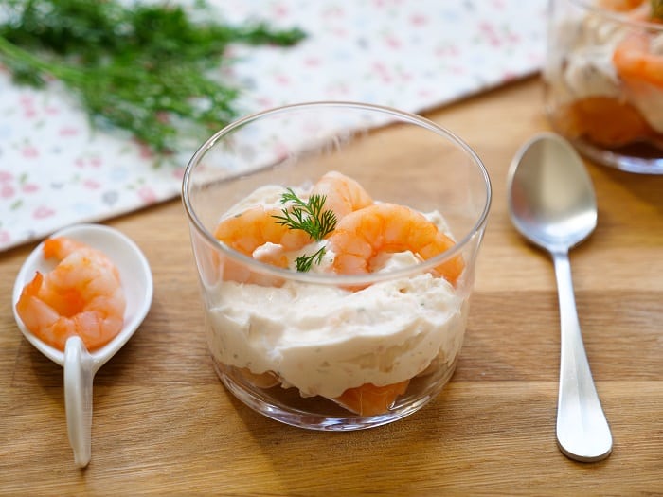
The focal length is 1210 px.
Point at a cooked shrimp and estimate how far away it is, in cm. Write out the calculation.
Position in the image: (388, 239)
Endpoints: (330, 236), (453, 244)
Apparent span = √((453 − 330)² + (244 − 236)²) = 123 px
Physical span ≈ 3.6 cm
Distance = focal length × physical span ÷ apparent span = 1210 × 3.6 ÷ 123 = 35.4 cm
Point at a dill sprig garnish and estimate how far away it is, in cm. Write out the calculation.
Position in the image: (307, 222)
Endpoints: (291, 188), (317, 263)
Apparent span = √((317 − 291)² + (263 − 188)²) = 79 px
Physical span ≈ 2.4 cm
Distance = focal length × physical span ÷ apparent span = 1210 × 2.4 ÷ 79 = 36.8 cm
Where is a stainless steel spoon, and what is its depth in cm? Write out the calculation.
Position in the image: (561, 229)
Endpoints: (544, 135), (586, 459)
Apparent span = √((586 − 544)² + (459 − 135)²) = 327 px
Physical span ≈ 11.6 cm
Distance = focal length × physical span ÷ apparent span = 1210 × 11.6 ÷ 327 = 42.9 cm
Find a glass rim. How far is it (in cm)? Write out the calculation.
Position in the image: (335, 276)
Endpoints: (182, 194), (492, 197)
Apparent span = √((492 − 182)² + (197 − 194)²) = 310 px
Physical span ≈ 8.5 cm
Distance = focal length × physical span ÷ apparent span = 1210 × 8.5 ÷ 310 = 33.2 cm
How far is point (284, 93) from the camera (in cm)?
51.2
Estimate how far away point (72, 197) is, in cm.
44.3
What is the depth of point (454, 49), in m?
0.544
